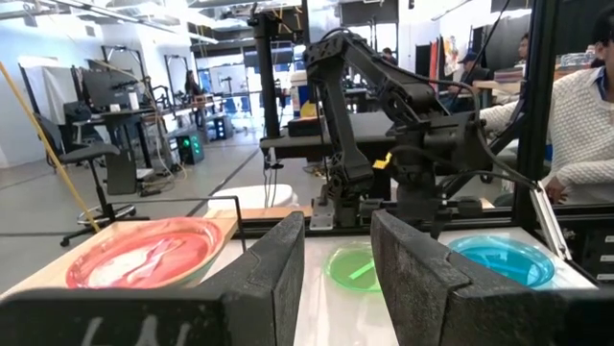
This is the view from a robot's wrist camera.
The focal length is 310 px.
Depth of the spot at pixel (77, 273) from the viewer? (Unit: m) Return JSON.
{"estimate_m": 0.311}

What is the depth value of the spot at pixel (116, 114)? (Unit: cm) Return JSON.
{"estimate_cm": 351.6}

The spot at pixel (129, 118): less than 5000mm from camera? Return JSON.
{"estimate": true}

